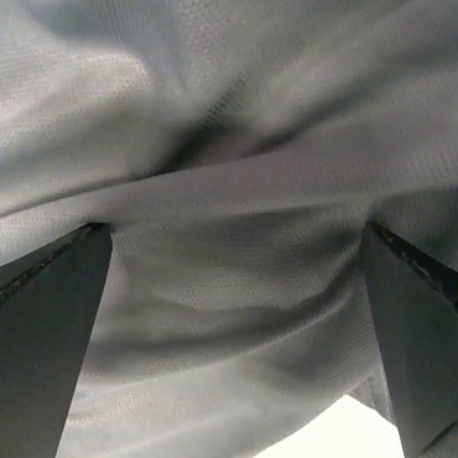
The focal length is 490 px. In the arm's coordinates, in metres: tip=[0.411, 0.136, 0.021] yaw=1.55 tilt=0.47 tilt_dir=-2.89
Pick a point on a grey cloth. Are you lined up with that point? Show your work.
Grey cloth: at (230, 61)
Where the gripper would land: (239, 222)
Gap right in the image: about -0.002 m
Gap up in the image: about 0.051 m
Image right, in the arm's axes = (cos(yaw), sin(yaw)) = (cos(1.55), sin(1.55)) = (0.021, 1.000)
Image up, in the arm's axes = (-sin(yaw), cos(yaw)) = (-1.000, 0.021)
Move = gap right * image right + gap up * image up = -0.002 * (0.021, 1.000) + 0.051 * (-1.000, 0.021) = (-0.051, -0.001) m
New position = tip + move = (0.411, 0.136) + (-0.051, -0.001) = (0.360, 0.135) m
Length of the move = sqrt((-0.051)^2 + (-0.001)^2) = 0.051 m
Lined up (within 0.02 m)? 0.051 >= 0.02, so no
